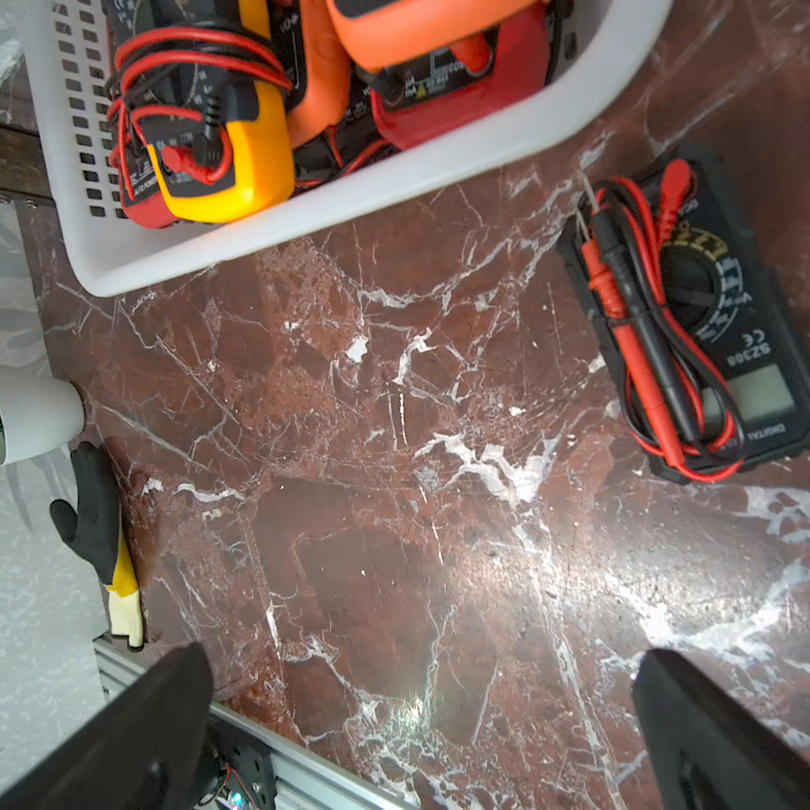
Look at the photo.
**Question:** From the tips of the fingers, how far forward along the approach axis is the white basket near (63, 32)?
**Answer:** roughly 28.9 cm

**Question:** In your own frame, how far and which ways do you need to move to touch the black multimeter?
**Answer:** right by 11.5 cm; up by 4.3 cm; forward by 10.8 cm

**Question:** Sideways move to line up with the white basket, please.
**Answer:** left by 22.7 cm

